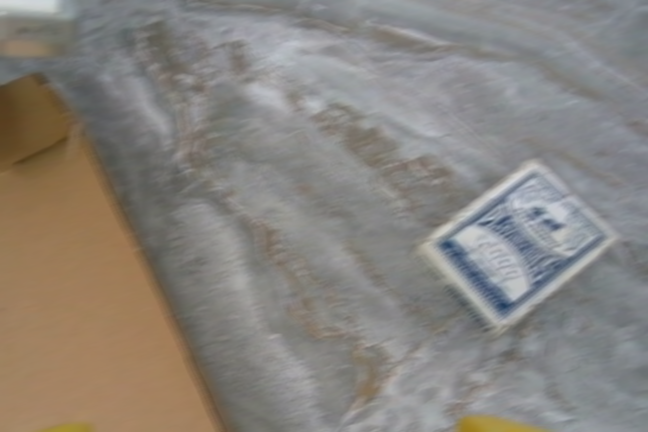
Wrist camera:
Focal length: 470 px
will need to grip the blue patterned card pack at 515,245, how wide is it 65 mm
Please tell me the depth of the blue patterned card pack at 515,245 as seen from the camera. 258 mm
